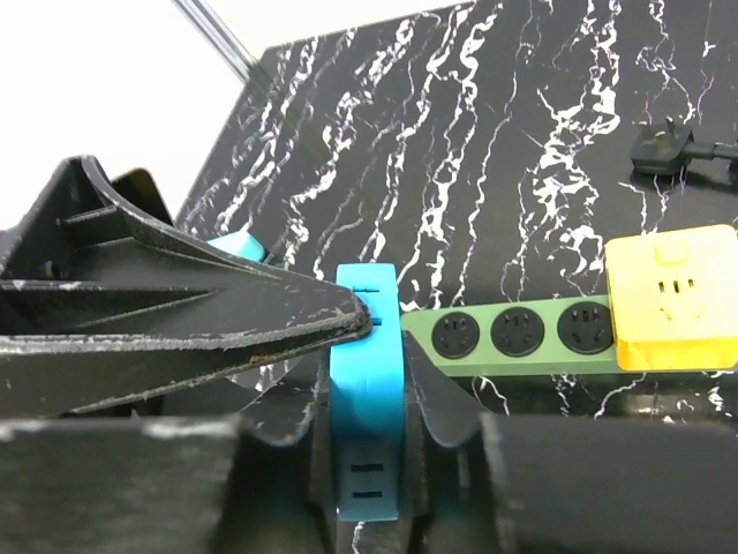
the spot at <527, 157> depth (from camera): 16.1 inches
measured depth of the spot at <356, 207>: 18.9 inches
distant one of the spot at <439, 140>, the spot at <377, 446>: The spot at <439, 140>
the spot at <554, 113> range from camera: 16.4 inches
lens-to-spot at <684, 282> distance: 8.8 inches
distance camera to the spot at <202, 103>: 27.6 inches
Distance (the spot at <202, 103>, the spot at <527, 157>): 20.8 inches
